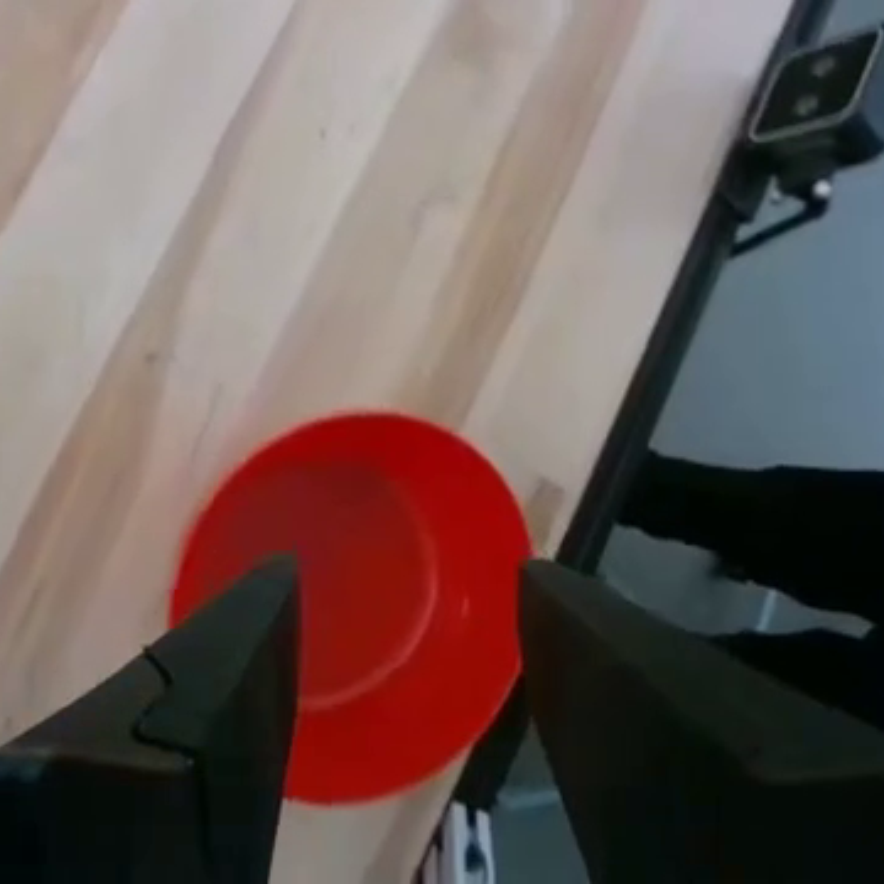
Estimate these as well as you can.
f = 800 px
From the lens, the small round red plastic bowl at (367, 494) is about twenty-eight centimetres away.
